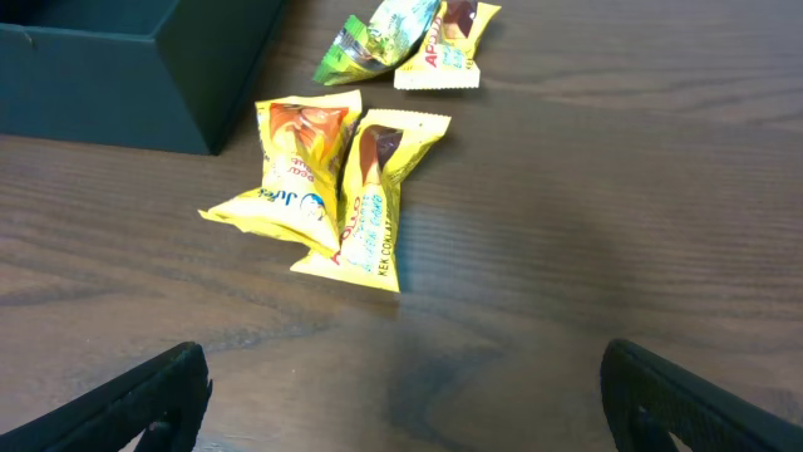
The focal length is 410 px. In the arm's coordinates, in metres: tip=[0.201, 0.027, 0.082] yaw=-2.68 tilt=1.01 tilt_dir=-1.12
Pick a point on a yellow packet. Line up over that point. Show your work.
Yellow packet: pixel (397, 133)
Where the gripper would land: (392, 427)
Error right in the picture ≈ 0.000 m
Error up in the picture ≈ 0.140 m
Picture right, in the arm's axes = (cos(yaw), sin(yaw)) = (cos(-2.68), sin(-2.68)) = (-0.895, -0.445)
Picture up, in the arm's axes = (-sin(yaw), cos(yaw)) = (0.445, -0.895)
Move = error right × picture right + error up × picture up = 0.000 × (-0.895, -0.445) + 0.140 × (0.445, -0.895) = (0.062, -0.125) m
Goal = tip + move = (0.201, 0.027) + (0.062, -0.125) = (0.263, -0.098) m
Distance to move = √(0.062² + (-0.125)²) = 0.140 m
Lined up before moving (within 0.02 m)? 0.140 ≥ 0.02, so no
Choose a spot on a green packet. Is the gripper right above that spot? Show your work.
Green packet: pixel (372, 45)
Where the gripper would land: (392, 427)
Error right in the picture ≈ -0.017 m
Error up in the picture ≈ 0.214 m
Picture right, in the arm's axes = (cos(yaw), sin(yaw)) = (cos(-2.68), sin(-2.68)) = (-0.895, -0.445)
Picture up, in the arm's axes = (-sin(yaw), cos(yaw)) = (0.445, -0.895)
Move = error right × picture right + error up × picture up = -0.017 × (-0.895, -0.445) + 0.214 × (0.445, -0.895) = (0.110, -0.184) m
Goal = tip + move = (0.201, 0.027) + (0.110, -0.184) = (0.311, -0.157) m
Distance to move = √(0.110² + (-0.184)²) = 0.214 m
Lined up (within 0.02 m)? 0.214 ≥ 0.02, so no
